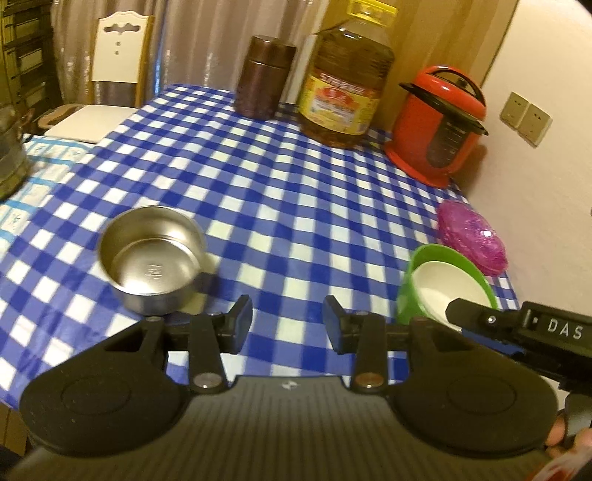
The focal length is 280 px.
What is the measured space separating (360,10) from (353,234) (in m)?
0.473

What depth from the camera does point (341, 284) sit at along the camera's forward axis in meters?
0.342

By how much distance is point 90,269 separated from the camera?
250 mm

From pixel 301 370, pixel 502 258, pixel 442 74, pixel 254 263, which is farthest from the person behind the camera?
pixel 442 74

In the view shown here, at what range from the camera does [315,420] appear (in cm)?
4.8

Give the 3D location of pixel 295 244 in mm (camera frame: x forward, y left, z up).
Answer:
(371, -9, -14)

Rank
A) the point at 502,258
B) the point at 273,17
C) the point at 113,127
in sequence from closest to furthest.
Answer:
the point at 502,258, the point at 113,127, the point at 273,17

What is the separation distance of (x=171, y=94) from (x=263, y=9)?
3.318 feet

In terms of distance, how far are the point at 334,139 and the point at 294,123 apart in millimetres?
126

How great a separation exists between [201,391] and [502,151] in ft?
2.568

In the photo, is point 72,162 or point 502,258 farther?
point 72,162

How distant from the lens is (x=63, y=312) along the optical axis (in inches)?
8.08

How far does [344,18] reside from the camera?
52.7 cm

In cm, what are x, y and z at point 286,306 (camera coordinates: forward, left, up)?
(30.2, 0.3, -8.1)

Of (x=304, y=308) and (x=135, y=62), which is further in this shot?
(x=135, y=62)

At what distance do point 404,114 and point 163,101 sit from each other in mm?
585

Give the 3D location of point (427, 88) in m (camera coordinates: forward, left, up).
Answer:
(0.505, -0.316, 0.332)

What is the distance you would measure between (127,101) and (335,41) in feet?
5.231

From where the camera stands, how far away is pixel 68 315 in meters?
0.206

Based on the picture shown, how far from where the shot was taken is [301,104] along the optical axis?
1.962ft

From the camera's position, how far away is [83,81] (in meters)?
1.339

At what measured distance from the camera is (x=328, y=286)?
334mm

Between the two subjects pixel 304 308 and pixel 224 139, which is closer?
pixel 304 308
